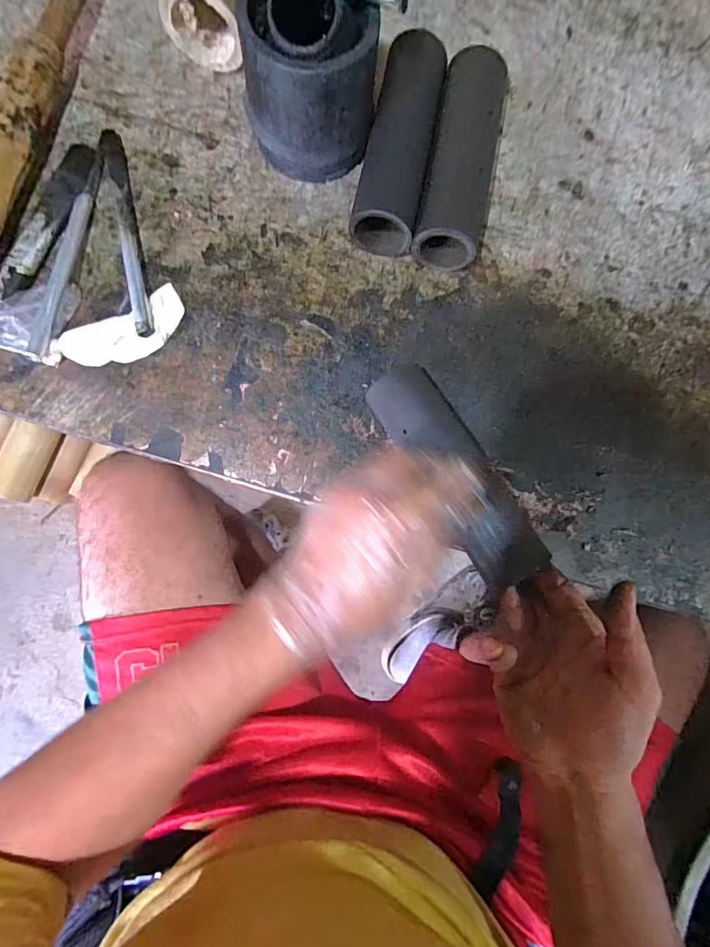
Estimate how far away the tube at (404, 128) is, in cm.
40.1
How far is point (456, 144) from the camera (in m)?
0.378
